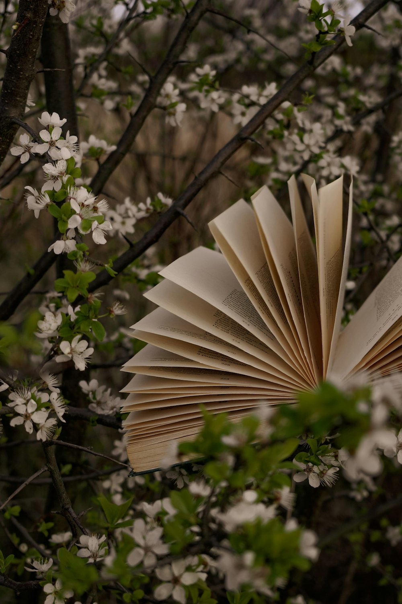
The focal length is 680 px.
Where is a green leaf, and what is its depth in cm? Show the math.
Location: (76, 572)
Edge pixels: (59, 549), (89, 589)
Size in pixels = sqrt((89 - 59)^2 + (589 - 549)^2) = 50 px
Actual size: about 2.5 cm
Distance from the camera = focal length * actual size / size in pixels = 680 * 2.5 / 50 = 34.0 cm
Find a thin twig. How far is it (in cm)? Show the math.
Location: (61, 492)
Edge pixels: (43, 442), (76, 536)
Size in pixels = sqrt((76 - 43)^2 + (536 - 442)^2) = 100 px
Actual size: about 6.3 cm
Distance from the camera = focal length * actual size / size in pixels = 680 * 6.3 / 100 = 42.8 cm
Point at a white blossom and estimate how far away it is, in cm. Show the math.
Location: (146, 544)
Edge pixels: (145, 566), (148, 524)
Size in pixels = sqrt((148 - 145)^2 + (566 - 524)^2) = 42 px
Actual size: about 2.1 cm
Distance from the camera = focal length * actual size / size in pixels = 680 * 2.1 / 42 = 34.0 cm
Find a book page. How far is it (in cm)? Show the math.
Location: (307, 279)
Edge pixels: (292, 175), (320, 379)
Size in pixels = sqrt((320 - 292)^2 + (379 - 175)^2) = 206 px
Actual size: about 13.9 cm
Distance from the camera = focal length * actual size / size in pixels = 680 * 13.9 / 206 = 45.9 cm
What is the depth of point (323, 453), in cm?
40.1
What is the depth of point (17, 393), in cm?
42.4
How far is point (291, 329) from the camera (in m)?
0.42
